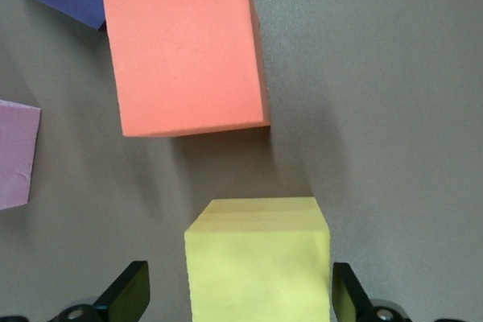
With x increasing to the right across the image, is the x-coordinate of the pink block located at <18, 118> less than that of the yellow cube located at <258, 251>?
=> yes
Which way should the camera turn, right or left, for the pink block located at <18, 118> to still be visible after whatever is at the centre of the current view has left the frame?
=> left
